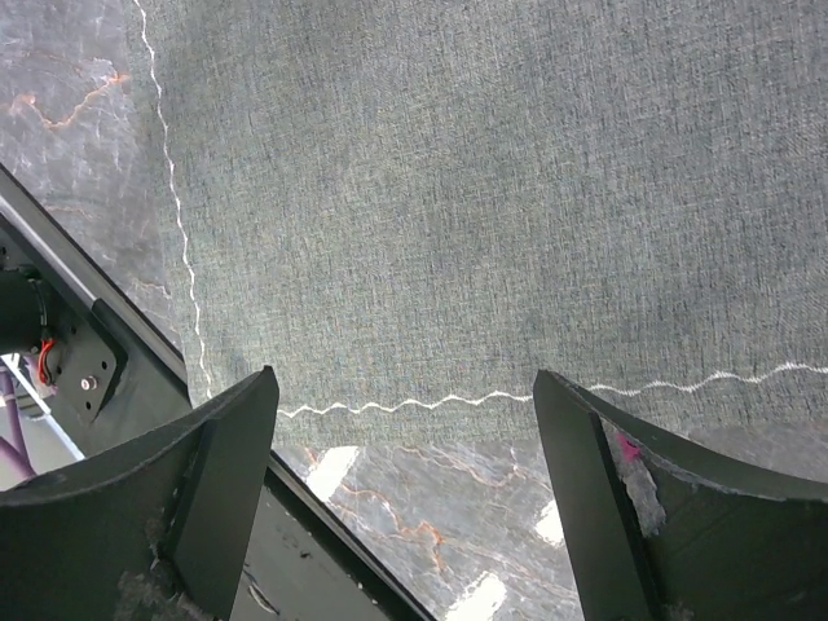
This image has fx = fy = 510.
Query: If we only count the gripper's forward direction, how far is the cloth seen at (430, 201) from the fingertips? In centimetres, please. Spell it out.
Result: Twelve centimetres.
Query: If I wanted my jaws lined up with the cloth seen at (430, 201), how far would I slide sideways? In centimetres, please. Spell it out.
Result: One centimetre right.
